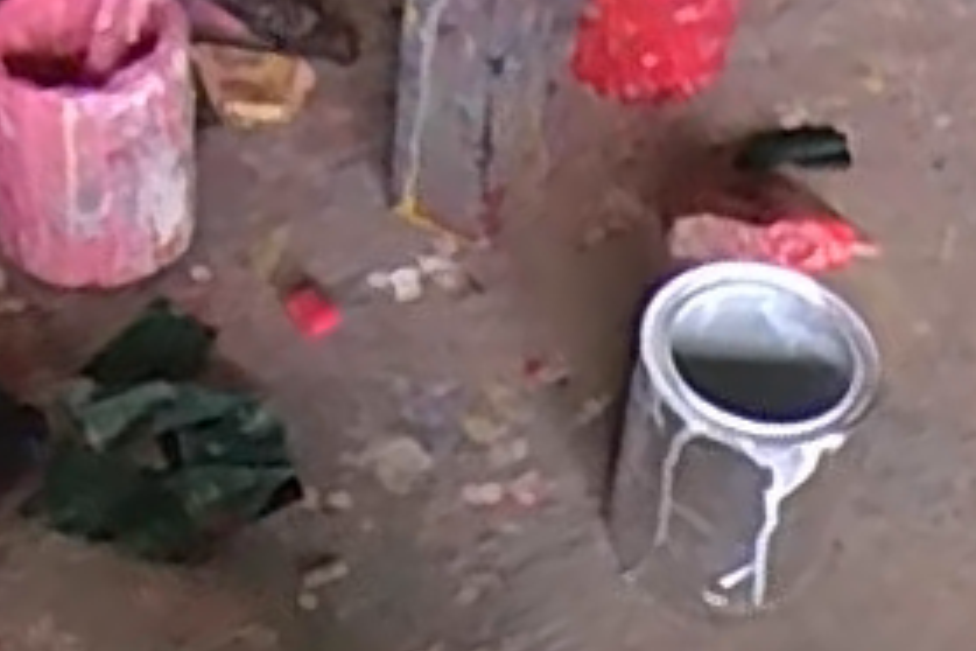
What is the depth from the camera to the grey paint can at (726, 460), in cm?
92.7
